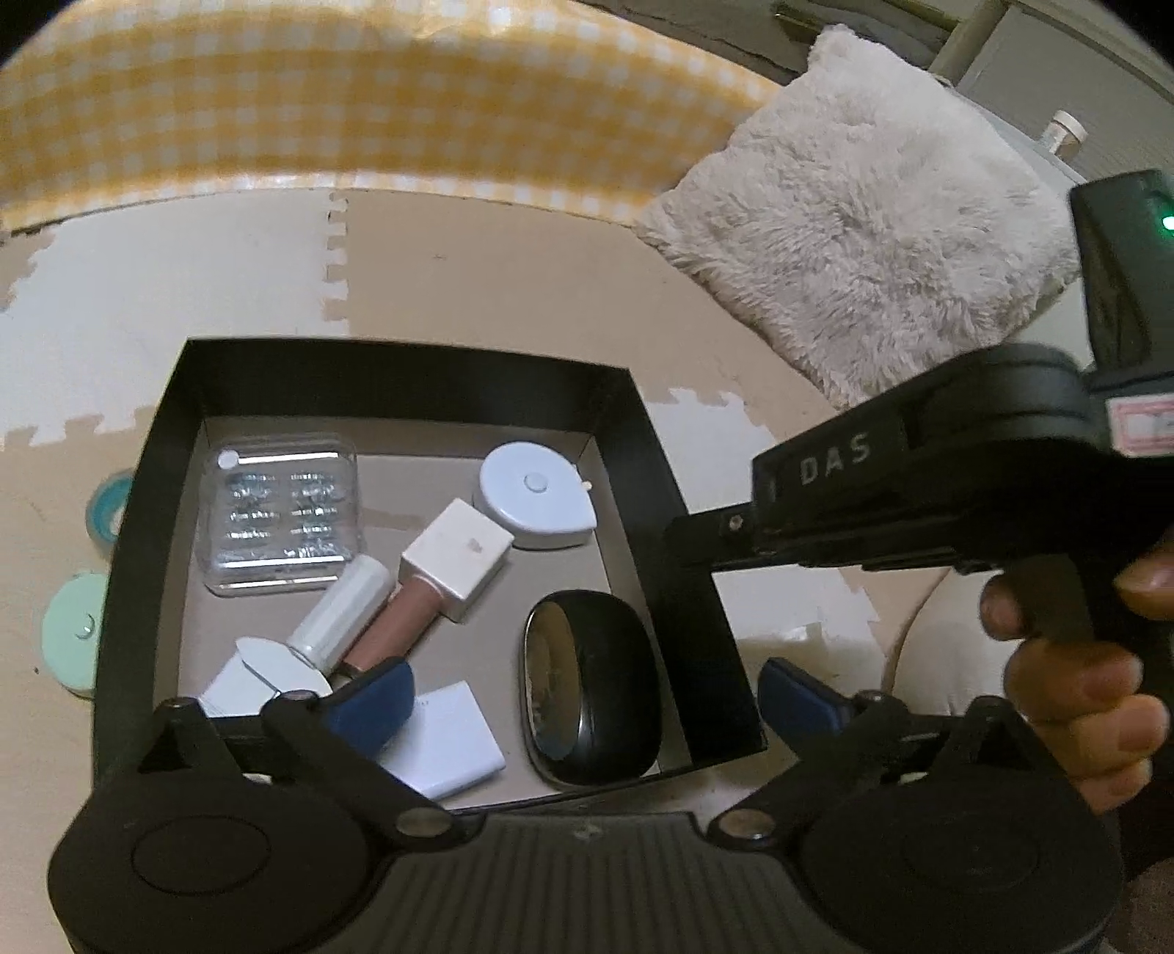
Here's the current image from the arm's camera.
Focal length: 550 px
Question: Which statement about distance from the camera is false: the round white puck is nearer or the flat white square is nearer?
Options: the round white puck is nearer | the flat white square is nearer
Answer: the round white puck is nearer

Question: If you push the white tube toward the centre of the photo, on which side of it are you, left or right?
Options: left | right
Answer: left

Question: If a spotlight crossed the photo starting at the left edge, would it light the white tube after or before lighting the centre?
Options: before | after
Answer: before

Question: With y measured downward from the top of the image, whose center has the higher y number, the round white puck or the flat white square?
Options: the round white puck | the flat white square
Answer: the flat white square

